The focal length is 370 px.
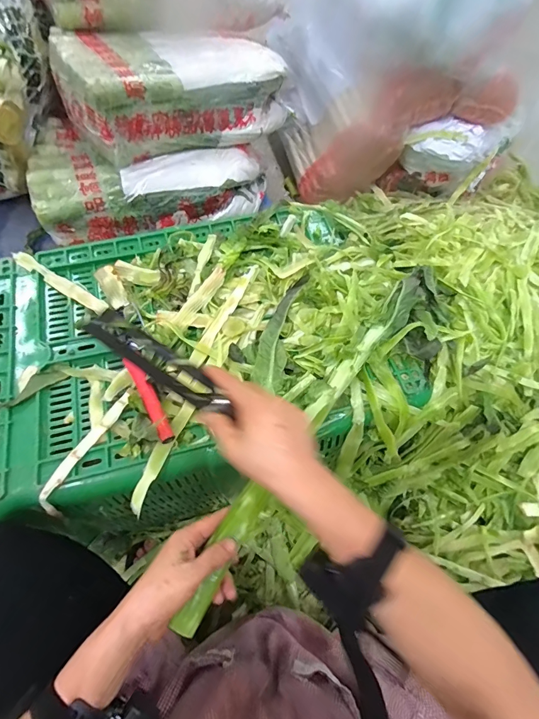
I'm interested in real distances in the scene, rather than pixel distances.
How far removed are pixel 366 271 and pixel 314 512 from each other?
0.375 meters

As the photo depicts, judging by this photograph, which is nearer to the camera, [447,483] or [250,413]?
[250,413]

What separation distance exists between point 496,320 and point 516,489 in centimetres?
27.9

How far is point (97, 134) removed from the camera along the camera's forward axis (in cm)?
68.2

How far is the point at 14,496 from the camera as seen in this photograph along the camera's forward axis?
17.18 inches

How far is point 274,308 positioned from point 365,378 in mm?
161

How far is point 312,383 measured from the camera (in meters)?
0.474

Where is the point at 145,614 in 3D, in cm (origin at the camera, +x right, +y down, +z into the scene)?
(-10.8, 22.3, 32.7)

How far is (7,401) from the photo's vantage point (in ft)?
1.549

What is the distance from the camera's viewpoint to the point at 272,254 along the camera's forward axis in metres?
0.582

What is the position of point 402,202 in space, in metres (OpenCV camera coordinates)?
(0.383, -0.452, 1.078)

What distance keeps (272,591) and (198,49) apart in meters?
1.062

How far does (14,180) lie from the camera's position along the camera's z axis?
77.9cm

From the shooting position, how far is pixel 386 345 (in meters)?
0.497

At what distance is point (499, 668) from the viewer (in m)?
0.253

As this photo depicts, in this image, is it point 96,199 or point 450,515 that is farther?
point 96,199

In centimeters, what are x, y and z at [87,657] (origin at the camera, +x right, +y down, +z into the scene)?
(-15.3, 25.1, 31.6)

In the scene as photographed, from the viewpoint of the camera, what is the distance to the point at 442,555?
625 millimetres

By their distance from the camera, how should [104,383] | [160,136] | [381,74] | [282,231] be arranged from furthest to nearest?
1. [381,74]
2. [160,136]
3. [282,231]
4. [104,383]

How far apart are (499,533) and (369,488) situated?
21.4 centimetres

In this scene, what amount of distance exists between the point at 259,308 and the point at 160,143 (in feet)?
1.505

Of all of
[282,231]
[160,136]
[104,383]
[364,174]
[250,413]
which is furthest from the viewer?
[364,174]
